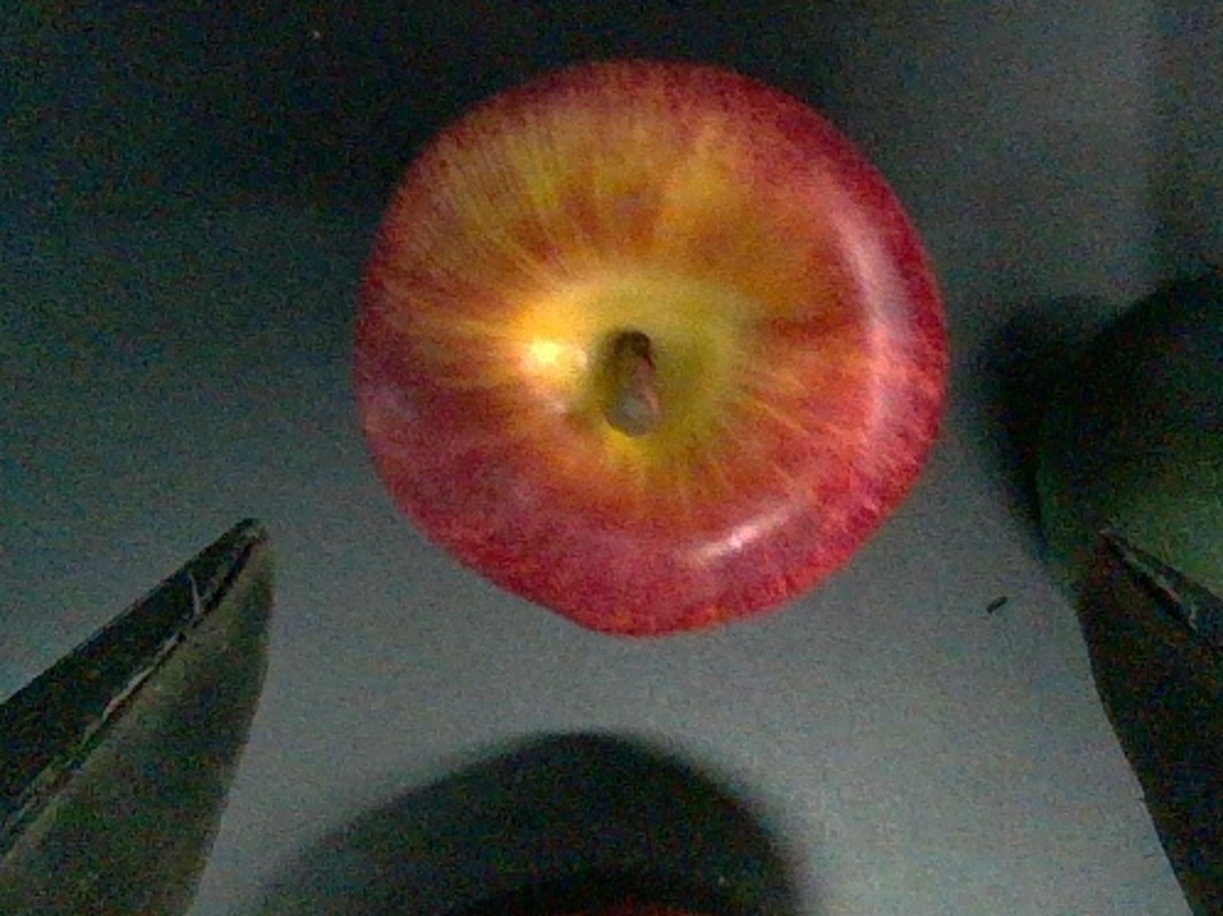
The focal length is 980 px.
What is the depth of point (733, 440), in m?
0.112
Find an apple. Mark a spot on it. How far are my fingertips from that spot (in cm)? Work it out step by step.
Where the fingertips would meet: pixel (672, 562), depth: about 10.0 cm
Apple: pixel (652, 354), depth: about 11.2 cm
Forward = object depth - fingertip depth = 11.2 - 10.0 = 1.2 cm
Right of the fingertips: about -0.1 cm
Down from the fingertips: about -2.1 cm
Distance = sqrt(forward^2 + right^2 + down^2) = sqrt(1.2^2 + (-0.1)^2 + (-2.1)^2) = 2.4 cm
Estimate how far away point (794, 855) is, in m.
0.184
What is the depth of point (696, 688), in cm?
18.2
